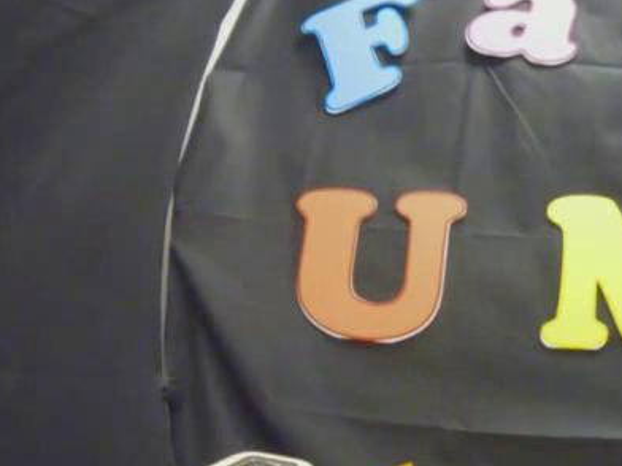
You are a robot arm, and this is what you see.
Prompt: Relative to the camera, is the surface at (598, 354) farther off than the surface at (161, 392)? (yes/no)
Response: No

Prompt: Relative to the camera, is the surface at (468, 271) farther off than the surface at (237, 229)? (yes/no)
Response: No

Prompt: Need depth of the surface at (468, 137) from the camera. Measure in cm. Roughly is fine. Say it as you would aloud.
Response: Ninety-one centimetres

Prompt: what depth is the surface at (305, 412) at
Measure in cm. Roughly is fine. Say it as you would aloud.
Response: Eighty-six centimetres

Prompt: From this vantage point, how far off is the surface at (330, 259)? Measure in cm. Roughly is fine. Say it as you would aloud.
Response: Ninety-three centimetres

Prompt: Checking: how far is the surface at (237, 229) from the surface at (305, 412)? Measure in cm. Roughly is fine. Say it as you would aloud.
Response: Forty centimetres

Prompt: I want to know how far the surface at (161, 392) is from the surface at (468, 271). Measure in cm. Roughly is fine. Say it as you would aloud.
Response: Sixty-six centimetres

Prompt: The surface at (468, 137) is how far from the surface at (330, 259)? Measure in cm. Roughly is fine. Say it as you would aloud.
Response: Thirty-five centimetres

